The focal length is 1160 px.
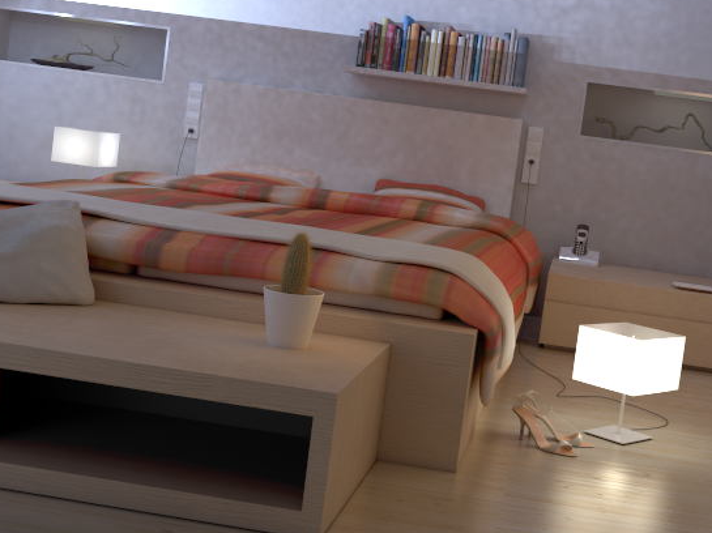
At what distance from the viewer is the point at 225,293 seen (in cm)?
312

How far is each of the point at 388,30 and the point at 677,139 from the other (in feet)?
5.36

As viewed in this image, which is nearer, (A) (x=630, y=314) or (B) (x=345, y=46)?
(A) (x=630, y=314)

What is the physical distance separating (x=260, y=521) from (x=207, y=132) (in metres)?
3.89

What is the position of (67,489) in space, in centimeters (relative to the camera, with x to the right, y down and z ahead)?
(-59, 46, 247)

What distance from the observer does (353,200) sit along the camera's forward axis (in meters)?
4.90

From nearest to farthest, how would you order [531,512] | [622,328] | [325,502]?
1. [325,502]
2. [531,512]
3. [622,328]

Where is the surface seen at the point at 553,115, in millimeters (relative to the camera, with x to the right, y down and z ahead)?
(1000, -766, 5799)

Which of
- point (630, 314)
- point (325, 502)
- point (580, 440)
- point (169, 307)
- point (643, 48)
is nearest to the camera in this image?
point (325, 502)

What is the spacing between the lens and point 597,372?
3.44 m

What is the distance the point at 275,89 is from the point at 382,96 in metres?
0.55

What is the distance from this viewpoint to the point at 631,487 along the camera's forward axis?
118 inches

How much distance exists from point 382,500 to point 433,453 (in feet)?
1.08

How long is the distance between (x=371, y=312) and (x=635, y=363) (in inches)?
32.9

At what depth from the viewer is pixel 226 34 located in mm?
6095

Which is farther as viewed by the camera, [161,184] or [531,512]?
[161,184]

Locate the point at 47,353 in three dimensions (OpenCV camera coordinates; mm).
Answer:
(-626, 176, 2452)

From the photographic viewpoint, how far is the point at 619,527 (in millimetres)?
2666

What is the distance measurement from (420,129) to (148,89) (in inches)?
58.2

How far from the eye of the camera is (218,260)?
3.12 metres

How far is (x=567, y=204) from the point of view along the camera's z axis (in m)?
5.83

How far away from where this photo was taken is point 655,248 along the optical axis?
5.76 metres
